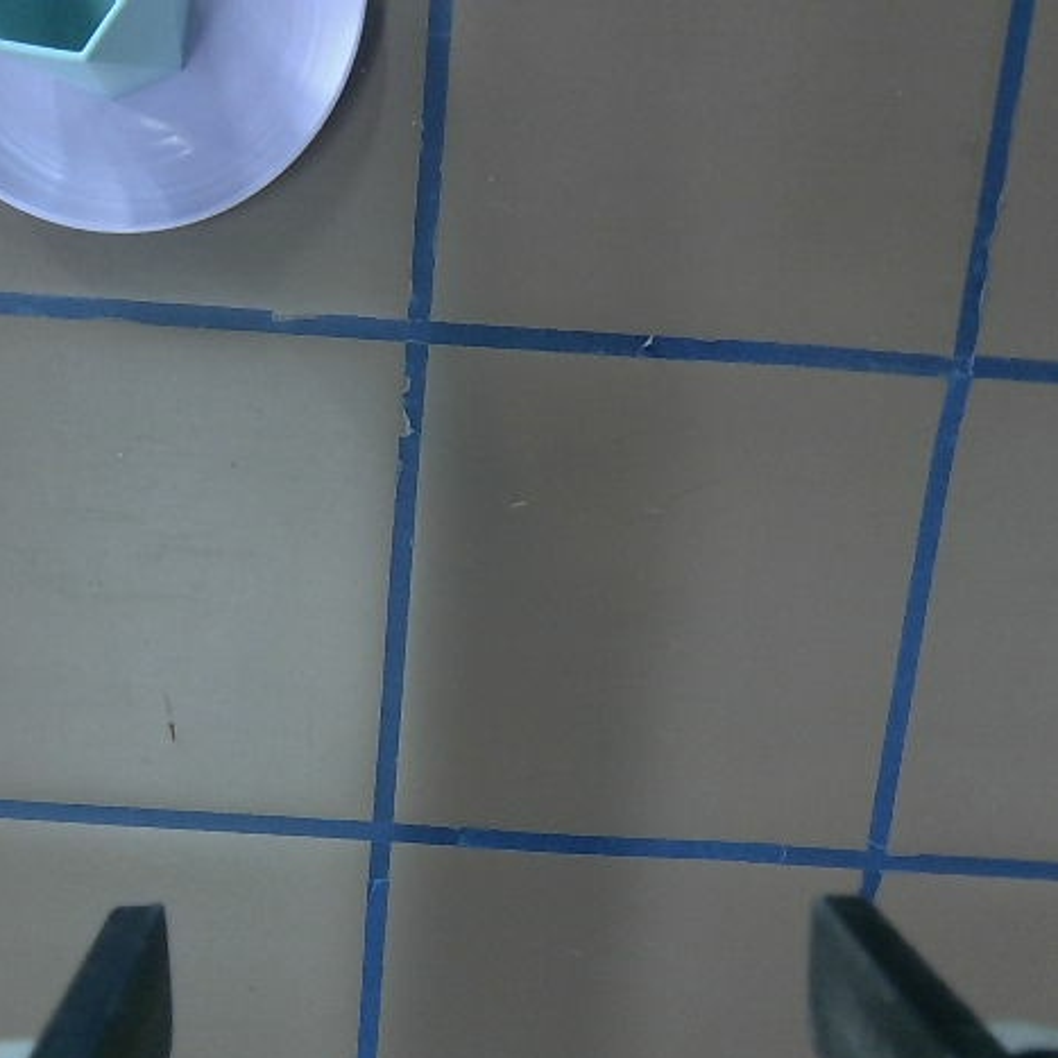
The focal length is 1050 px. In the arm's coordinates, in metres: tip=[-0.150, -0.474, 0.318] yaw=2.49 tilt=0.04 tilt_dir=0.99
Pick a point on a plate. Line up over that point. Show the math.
Plate: at (164, 157)
Going straight down, the gripper lands at: (429, 561)
Offset right in the picture ≈ -0.109 m
Offset up in the picture ≈ 0.178 m
Picture right, in the arm's axes = (cos(yaw), sin(yaw)) = (cos(2.49), sin(2.49)) = (-0.795, 0.606)
Picture up, in the arm's axes = (-sin(yaw), cos(yaw)) = (-0.606, -0.795)
Move = offset right × picture right + offset up × picture up = -0.109 × (-0.795, 0.606) + 0.178 × (-0.606, -0.795) = (-0.021, -0.208) m
New position = tip + move = (-0.150, -0.474) + (-0.021, -0.208) = (-0.171, -0.682) m
Length of the move = √((-0.021)² + (-0.208)²) = 0.209 m
Lined up before the move (within 0.02 m)? 0.209 ≥ 0.02, so no
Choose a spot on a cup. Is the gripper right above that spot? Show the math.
Cup: at (109, 46)
Going straight down, the gripper lands at: (429, 561)
Offset right in the picture ≈ -0.108 m
Offset up in the picture ≈ 0.198 m
Picture right, in the arm's axes = (cos(yaw), sin(yaw)) = (cos(2.49), sin(2.49)) = (-0.795, 0.606)
Picture up, in the arm's axes = (-sin(yaw), cos(yaw)) = (-0.606, -0.795)
Move = offset right × picture right + offset up × picture up = -0.108 × (-0.795, 0.606) + 0.198 × (-0.606, -0.795) = (-0.034, -0.223) m
New position = tip + move = (-0.150, -0.474) + (-0.034, -0.223) = (-0.184, -0.697) m
Length of the move = √((-0.034)² + (-0.223)²) = 0.226 m
Lined up (within 0.02 m)? 0.226 ≥ 0.02, so no
